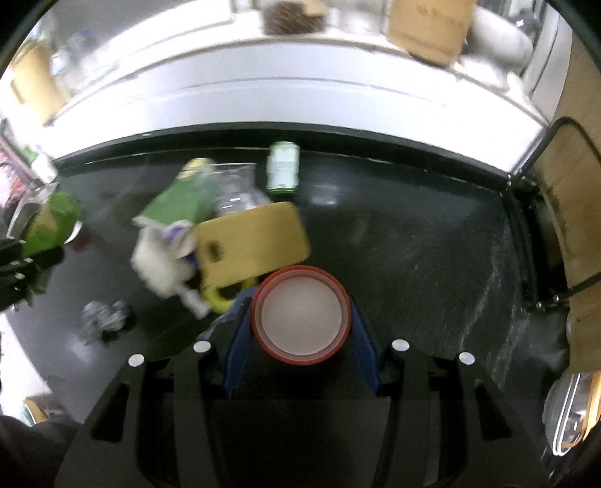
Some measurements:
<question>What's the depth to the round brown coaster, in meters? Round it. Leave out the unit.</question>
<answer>Not in view.</answer>
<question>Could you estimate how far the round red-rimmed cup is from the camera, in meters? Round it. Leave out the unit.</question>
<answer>0.11</answer>
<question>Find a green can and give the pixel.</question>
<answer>column 283, row 173</answer>
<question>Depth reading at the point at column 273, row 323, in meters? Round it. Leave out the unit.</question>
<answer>0.11</answer>
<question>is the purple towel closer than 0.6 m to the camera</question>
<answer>Not in frame.</answer>
